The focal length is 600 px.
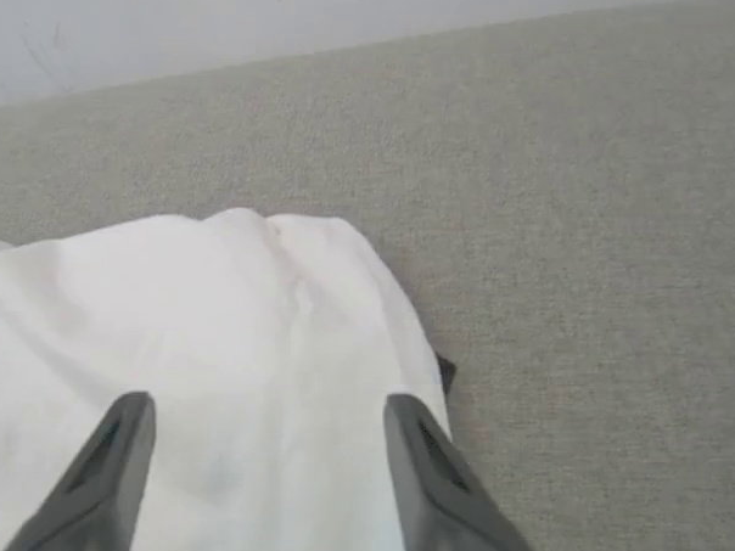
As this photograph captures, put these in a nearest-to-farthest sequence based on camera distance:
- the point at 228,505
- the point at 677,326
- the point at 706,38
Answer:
the point at 228,505 → the point at 677,326 → the point at 706,38

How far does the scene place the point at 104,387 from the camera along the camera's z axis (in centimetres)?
20.9

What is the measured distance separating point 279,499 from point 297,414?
0.028 metres

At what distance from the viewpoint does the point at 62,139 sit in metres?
0.396

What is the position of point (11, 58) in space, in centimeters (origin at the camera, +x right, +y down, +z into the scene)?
(-36.8, -22.7, 59.2)

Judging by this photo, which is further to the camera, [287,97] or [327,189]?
[287,97]

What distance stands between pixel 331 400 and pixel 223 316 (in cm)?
5.4

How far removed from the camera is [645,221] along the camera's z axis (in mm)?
266

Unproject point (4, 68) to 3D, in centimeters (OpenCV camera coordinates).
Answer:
(-38.2, -22.1, 60.0)

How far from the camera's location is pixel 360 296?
225 mm

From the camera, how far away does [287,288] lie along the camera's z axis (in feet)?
0.737

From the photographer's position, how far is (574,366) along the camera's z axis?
22.1 cm

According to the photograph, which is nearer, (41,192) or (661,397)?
(661,397)

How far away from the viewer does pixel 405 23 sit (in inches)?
22.64

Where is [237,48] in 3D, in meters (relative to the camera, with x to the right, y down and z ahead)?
(-0.126, -0.219, 0.588)

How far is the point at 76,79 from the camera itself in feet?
1.991

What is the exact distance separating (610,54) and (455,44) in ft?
0.301

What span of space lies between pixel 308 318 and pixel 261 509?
69 millimetres

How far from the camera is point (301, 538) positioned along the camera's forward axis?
17.3 cm

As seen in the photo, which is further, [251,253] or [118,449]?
[251,253]

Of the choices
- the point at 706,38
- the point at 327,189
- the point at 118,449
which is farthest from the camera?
the point at 706,38

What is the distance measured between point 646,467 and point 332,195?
0.588 feet

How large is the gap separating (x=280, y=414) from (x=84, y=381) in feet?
0.260
